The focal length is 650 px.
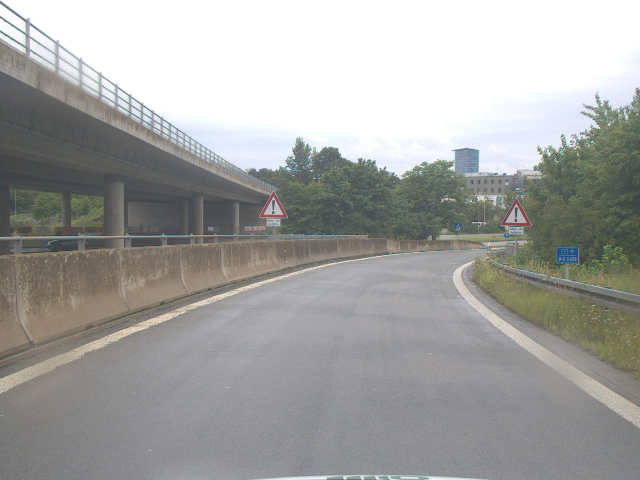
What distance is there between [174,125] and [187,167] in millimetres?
12947

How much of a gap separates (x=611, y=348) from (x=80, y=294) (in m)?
7.27

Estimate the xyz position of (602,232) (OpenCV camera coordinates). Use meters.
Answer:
(9.55, -0.24, 21.53)

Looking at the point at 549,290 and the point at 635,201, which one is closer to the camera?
the point at 549,290

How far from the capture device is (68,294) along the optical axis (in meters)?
8.66

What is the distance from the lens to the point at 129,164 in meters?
42.1

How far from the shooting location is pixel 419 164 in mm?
73702

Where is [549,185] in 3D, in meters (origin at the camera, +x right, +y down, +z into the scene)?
(9.38, -2.14, 26.14)

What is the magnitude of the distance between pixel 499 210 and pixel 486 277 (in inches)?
240

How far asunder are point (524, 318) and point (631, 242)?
11.0 meters

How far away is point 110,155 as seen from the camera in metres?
33.0

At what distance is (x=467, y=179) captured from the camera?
239ft

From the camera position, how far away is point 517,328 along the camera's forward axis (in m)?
10.7

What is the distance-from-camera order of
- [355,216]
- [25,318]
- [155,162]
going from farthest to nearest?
1. [355,216]
2. [155,162]
3. [25,318]

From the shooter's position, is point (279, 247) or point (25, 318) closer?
point (25, 318)

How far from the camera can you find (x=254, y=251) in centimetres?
1979

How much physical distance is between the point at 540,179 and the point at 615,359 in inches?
752

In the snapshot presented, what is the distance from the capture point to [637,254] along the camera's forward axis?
829 inches

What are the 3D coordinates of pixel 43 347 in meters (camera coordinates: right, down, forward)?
(-3.20, 1.18, 7.59)

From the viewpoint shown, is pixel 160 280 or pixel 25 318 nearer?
pixel 25 318

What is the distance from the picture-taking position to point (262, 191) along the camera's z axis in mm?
26476

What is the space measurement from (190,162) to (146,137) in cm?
1343

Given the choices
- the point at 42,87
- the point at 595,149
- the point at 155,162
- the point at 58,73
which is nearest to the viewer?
the point at 42,87
